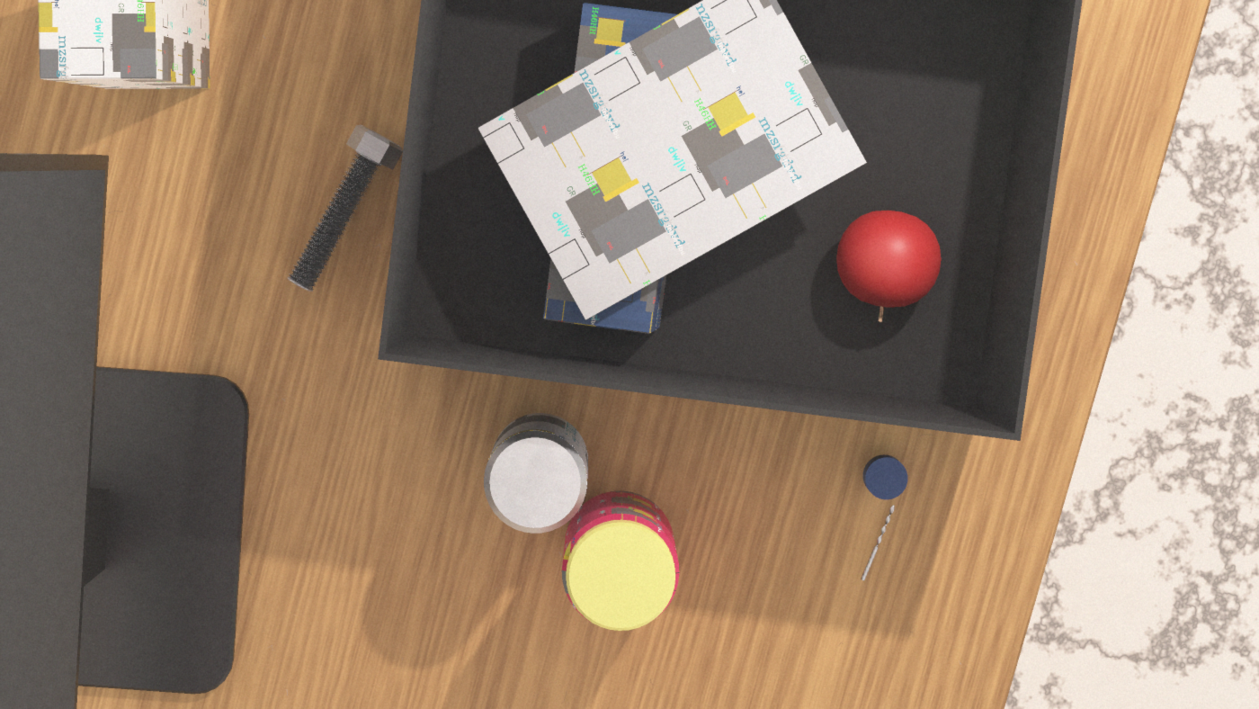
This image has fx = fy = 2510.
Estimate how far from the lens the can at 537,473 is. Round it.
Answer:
Roughly 1.6 m
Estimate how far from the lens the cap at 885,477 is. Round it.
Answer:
Roughly 1.7 m
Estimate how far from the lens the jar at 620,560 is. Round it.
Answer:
Roughly 1.6 m
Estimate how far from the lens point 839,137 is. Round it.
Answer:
Roughly 1.6 m
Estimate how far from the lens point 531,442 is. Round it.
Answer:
Roughly 1.6 m
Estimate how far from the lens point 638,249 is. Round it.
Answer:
Roughly 1.6 m
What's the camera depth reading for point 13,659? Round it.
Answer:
Roughly 1.4 m
